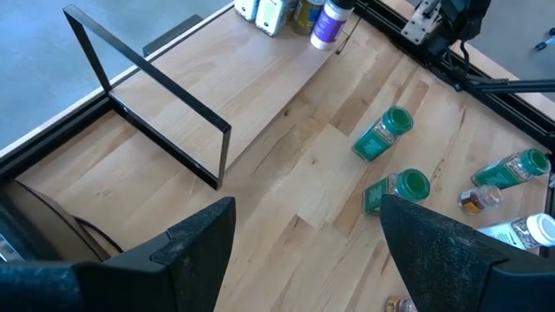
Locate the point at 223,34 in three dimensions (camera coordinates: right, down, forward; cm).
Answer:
(-9.6, -21.4, 48.1)

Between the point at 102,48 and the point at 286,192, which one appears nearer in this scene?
the point at 286,192

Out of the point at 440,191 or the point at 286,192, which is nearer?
the point at 286,192

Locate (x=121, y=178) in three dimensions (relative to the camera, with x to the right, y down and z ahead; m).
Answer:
(-0.218, 0.027, 0.387)

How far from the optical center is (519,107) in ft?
2.19

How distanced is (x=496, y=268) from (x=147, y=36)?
1.73 m

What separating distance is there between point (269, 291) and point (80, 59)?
1.47m

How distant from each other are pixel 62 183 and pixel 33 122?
107.6 cm

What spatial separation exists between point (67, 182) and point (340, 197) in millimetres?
391

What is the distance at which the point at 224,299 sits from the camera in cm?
35.6

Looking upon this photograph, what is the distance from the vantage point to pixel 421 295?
80mm

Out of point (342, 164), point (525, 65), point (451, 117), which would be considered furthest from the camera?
point (525, 65)

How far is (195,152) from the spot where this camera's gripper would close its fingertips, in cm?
29.9

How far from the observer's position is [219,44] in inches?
18.47

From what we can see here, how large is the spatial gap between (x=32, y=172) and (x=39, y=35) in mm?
1380

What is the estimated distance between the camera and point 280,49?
50.0 cm

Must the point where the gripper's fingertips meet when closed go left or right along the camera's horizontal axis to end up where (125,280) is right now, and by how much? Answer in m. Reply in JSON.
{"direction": "left", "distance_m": 0.035}

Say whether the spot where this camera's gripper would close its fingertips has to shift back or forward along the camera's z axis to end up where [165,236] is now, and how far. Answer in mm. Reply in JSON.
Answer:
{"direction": "back", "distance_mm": 38}

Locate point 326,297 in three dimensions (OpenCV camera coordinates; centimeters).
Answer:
(6.6, 19.3, 38.8)

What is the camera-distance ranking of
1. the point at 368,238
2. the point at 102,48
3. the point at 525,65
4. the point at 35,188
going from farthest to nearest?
1. the point at 525,65
2. the point at 102,48
3. the point at 368,238
4. the point at 35,188

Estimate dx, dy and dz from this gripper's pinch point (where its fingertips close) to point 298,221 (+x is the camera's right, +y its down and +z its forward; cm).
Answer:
(1.9, 7.6, 31.4)

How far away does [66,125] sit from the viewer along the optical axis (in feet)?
1.26

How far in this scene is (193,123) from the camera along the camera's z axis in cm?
39.7

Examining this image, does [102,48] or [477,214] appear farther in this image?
[102,48]

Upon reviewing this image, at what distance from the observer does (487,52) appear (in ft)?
7.46

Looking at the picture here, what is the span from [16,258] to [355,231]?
0.39 metres

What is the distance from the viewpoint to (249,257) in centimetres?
38.5
